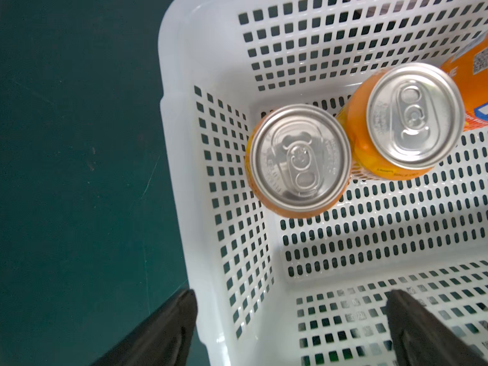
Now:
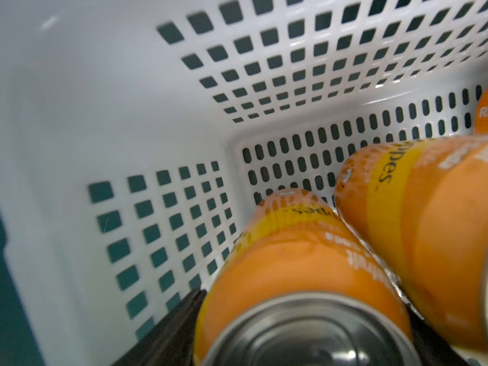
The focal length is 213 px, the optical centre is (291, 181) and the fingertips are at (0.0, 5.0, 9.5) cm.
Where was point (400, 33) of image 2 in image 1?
[358, 35]
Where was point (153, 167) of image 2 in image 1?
[217, 95]
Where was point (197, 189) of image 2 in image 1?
[235, 122]
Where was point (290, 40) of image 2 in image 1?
[299, 31]
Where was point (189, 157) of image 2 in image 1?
[232, 101]
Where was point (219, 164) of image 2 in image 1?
[246, 117]
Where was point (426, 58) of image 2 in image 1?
[379, 55]
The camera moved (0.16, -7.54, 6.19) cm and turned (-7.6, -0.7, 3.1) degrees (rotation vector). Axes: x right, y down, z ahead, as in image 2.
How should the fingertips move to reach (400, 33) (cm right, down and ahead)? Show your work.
Same point in image 1: (358, 35)
Lens distortion: small, but non-square pixels can throw off triangulation
Estimated depth ~ 9.6 cm
Right of the camera ~ 4.9 cm
Down from the camera ~ -6.3 cm
Offset = (right, down, depth) - fingertips = (4.9, -6.3, 9.6) - (0.0, 5.0, 9.5) = (4.9, -11.3, 0.1) cm
Between the fingers? no
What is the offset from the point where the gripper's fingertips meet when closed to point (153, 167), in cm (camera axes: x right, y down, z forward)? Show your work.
Same point in image 1: (217, 95)
Lens distortion: small, but non-square pixels can throw off triangulation
Estimated depth ~ 9.4 cm
Right of the camera = (x - centre x) * depth / focal length = (153 - 291) * 9.4 / 213 = -6.1 cm
Down from the camera = (y - centre y) * depth / focal length = (167 - 181) * 9.4 / 213 = -0.6 cm
Offset = (right, down, depth) - fingertips = (-6.1, -0.6, 9.4) - (0.0, 5.0, 9.5) = (-6.1, -5.6, -0.1) cm
Between the fingers? no
